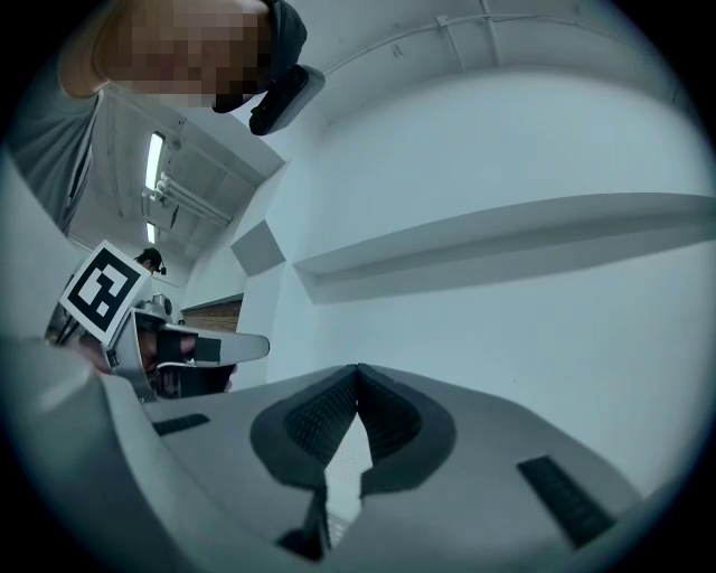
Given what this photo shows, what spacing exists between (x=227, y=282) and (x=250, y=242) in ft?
2.647

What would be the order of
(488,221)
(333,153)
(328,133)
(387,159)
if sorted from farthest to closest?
1. (328,133)
2. (333,153)
3. (387,159)
4. (488,221)

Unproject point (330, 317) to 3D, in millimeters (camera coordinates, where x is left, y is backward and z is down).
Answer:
(114, -704, 138)

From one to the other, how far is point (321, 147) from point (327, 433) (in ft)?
5.101

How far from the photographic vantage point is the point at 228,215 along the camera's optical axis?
6.892 ft

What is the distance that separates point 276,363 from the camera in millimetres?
568

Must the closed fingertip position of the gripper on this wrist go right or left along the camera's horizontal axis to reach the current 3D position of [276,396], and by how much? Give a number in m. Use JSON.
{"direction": "left", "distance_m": 0.030}

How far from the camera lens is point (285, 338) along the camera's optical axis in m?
0.625

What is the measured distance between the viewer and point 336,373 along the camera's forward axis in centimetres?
9.4

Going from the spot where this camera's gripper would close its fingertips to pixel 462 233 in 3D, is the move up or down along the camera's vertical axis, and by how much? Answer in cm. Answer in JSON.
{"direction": "up", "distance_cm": 21.0}

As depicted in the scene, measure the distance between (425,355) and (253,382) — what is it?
0.654m

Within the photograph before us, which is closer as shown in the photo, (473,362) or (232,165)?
(473,362)

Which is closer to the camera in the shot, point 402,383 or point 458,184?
point 402,383

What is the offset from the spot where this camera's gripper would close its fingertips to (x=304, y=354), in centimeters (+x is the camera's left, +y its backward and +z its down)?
(22.1, -58.0, 24.9)

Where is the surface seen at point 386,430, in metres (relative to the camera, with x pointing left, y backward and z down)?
(-0.016, -0.073, 0.078)

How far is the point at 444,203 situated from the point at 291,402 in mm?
535

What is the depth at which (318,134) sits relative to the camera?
1.125 m

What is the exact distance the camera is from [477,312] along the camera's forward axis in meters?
0.431

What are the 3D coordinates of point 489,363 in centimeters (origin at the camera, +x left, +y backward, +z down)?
(-36.3, -37.1, 21.6)

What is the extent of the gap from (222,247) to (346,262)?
82.62 inches

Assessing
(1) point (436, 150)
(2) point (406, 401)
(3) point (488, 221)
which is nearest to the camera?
(2) point (406, 401)

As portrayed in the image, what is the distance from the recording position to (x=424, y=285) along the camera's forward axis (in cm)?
54.2

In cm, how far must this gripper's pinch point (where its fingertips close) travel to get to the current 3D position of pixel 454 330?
46.1

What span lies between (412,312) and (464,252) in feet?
0.878

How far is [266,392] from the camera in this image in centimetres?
6.8

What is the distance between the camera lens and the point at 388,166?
1.972ft

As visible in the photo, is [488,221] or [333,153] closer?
[488,221]
